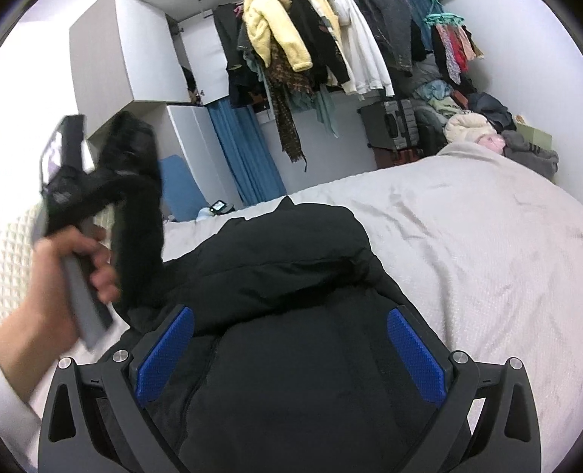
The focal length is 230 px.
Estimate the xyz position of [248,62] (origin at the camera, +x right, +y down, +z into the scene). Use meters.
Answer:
(-0.298, -1.245, 1.290)

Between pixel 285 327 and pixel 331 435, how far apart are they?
158 mm

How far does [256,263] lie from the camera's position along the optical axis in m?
0.305

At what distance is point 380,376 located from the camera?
170 millimetres

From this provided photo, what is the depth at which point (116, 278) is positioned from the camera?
154mm

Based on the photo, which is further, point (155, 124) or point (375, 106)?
point (375, 106)

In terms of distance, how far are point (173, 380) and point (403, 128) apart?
6.360ft

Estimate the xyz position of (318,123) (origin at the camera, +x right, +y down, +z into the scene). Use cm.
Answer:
(26.5, -111.3, 207.5)

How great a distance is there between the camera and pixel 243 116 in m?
1.946

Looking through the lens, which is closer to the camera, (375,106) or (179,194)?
(179,194)

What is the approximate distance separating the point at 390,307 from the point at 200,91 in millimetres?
2307

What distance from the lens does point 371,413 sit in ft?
0.446

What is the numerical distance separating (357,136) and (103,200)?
7.807 ft

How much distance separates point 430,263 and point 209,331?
1.213ft

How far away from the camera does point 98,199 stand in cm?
12.7

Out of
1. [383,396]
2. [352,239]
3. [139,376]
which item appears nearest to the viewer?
[139,376]

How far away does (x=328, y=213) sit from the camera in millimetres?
348

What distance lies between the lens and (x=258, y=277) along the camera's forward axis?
298 millimetres

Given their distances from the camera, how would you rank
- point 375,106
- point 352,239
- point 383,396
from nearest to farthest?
point 383,396
point 352,239
point 375,106

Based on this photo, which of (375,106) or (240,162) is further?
(240,162)

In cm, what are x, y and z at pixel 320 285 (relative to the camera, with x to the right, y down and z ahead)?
(3.8, 6.5, 29.8)

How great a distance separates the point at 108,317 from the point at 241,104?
1913 millimetres

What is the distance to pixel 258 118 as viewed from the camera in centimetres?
201.8
